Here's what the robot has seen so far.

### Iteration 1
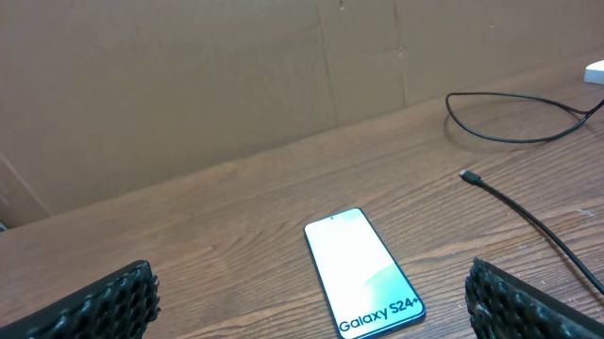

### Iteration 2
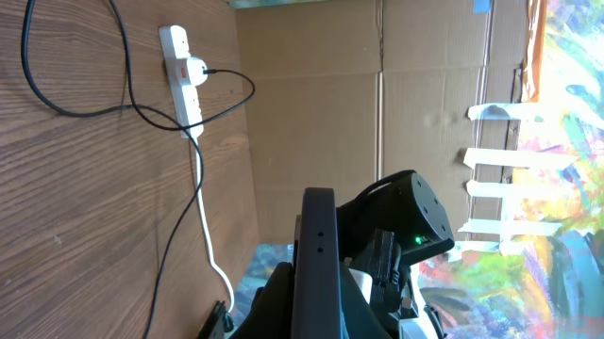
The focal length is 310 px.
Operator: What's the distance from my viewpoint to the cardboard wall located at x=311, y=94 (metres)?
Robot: 0.957 meters
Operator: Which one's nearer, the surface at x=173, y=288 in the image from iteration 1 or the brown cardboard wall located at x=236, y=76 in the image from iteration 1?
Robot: the surface at x=173, y=288 in the image from iteration 1
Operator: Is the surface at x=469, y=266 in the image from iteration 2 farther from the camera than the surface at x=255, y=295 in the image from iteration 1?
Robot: yes
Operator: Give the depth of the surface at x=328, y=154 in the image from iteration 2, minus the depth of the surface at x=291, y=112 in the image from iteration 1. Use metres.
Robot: 0.390 meters
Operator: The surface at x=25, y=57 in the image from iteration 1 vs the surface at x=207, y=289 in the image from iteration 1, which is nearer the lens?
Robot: the surface at x=207, y=289 in the image from iteration 1
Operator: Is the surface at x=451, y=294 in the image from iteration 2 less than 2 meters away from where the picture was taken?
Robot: yes
